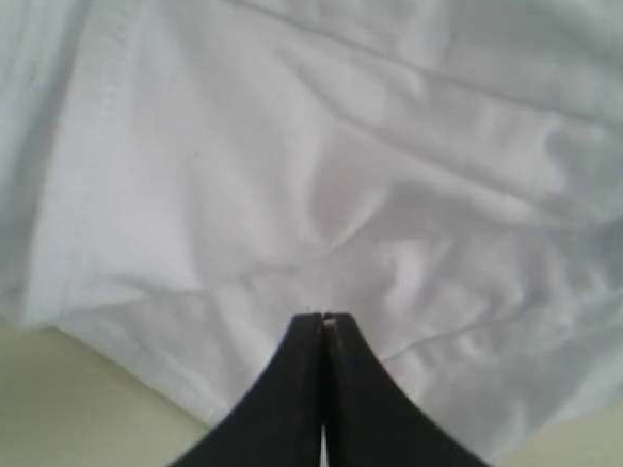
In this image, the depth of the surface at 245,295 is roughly 16.3 centimeters.
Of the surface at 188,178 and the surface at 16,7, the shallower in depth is the surface at 16,7.
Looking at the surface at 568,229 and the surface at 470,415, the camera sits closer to the surface at 568,229.
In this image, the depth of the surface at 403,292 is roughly 16.1 centimeters.
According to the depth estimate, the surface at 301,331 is 10.6 centimeters from the camera.
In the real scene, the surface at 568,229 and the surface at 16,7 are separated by 15.1 centimeters, point to point.
